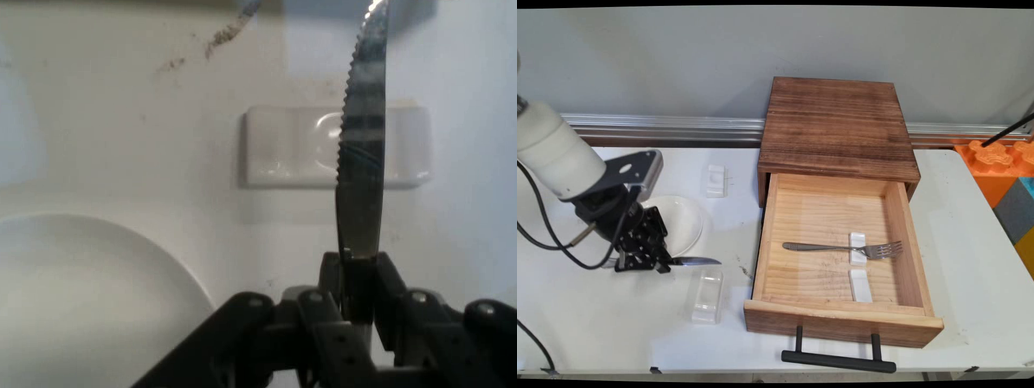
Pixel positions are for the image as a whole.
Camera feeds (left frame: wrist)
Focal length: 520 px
Compare the depth of the point at x=320, y=93 and the serrated knife at x=361, y=162. Which is farther? Answer in JSON.
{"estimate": "point at x=320, y=93"}

how far is it the plate at x=66, y=309 to the serrated knife at x=361, y=162
Report lengths in mm. Answer in JSON.
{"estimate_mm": 188}

The plate at x=66, y=309 is how far from the camera, in mm? Answer in JSON.
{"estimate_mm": 281}

At what distance from the camera does the point at x=5, y=38 appear, in mm? Answer in JSON.
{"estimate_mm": 296}

